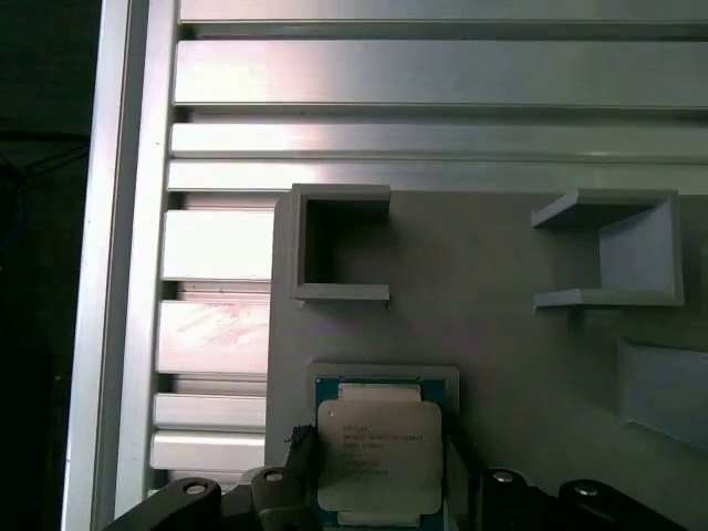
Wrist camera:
**Question:** Which of the two, the point at (28,157) or the point at (555,465), is further from the camera? Answer in a sentence.
**Answer:** The point at (28,157) lies farther out.

**Question:** The point at (649,148) is how far from the camera? Tell me briefly.
**Answer:** Depth: 7.4 inches.

**Question:** Need depth of the point at (310,160) from the camera. Tell me briefly.
**Answer:** Depth: 7.7 inches.

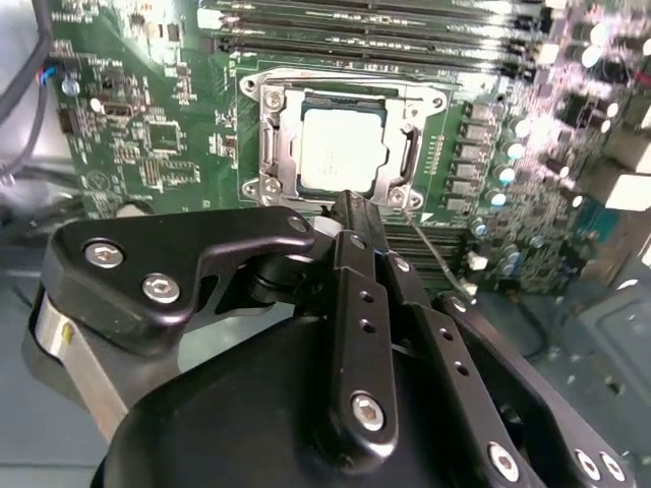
**Question:** Which of the two, the point at (189,218) or the point at (276,440), is further from the camera? Answer in a sentence.
**Answer:** The point at (189,218) lies farther out.

**Question:** The point at (33,289) is how far from the camera? Tell me briefly.
**Answer:** Depth: 9.2 inches.

**Question:** Need depth of the point at (149,137) from the camera. Tell me briefly.
**Answer:** Depth: 8.3 inches.

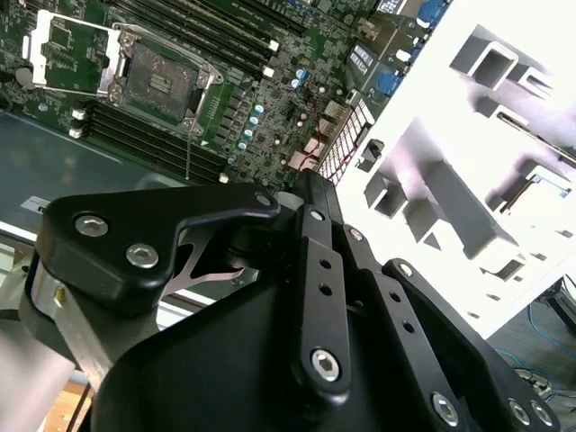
**Question:** Which of the two, the point at (420,187) or the point at (362,177), is further from the camera? Answer in a sentence.
**Answer:** The point at (420,187) lies farther out.

**Question:** The point at (328,79) is how far from the camera? Tell me briefly.
**Answer:** Depth: 12.7 inches.

**Question:** Need depth of the point at (452,345) from the camera. Tell me briefly.
**Answer:** Depth: 3.7 inches.

